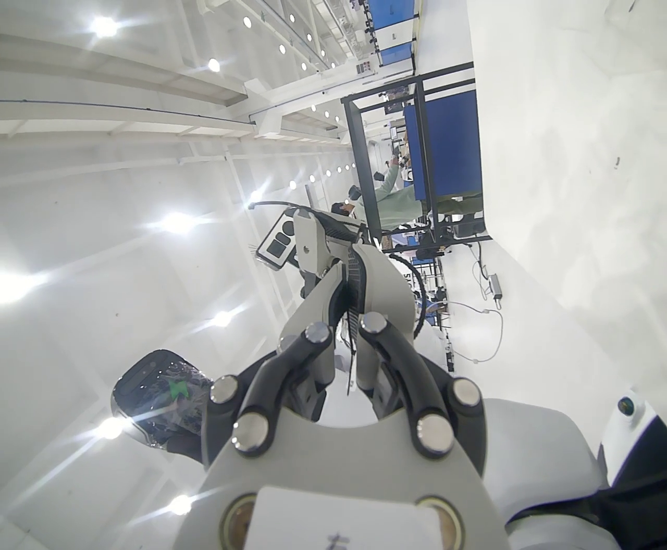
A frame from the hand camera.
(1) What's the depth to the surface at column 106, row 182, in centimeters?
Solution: approximately 287.7 cm
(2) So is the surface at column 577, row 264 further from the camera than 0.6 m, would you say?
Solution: no
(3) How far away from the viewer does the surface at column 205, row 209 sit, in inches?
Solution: approximately 157.1 in
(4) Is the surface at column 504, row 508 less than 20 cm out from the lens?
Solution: no
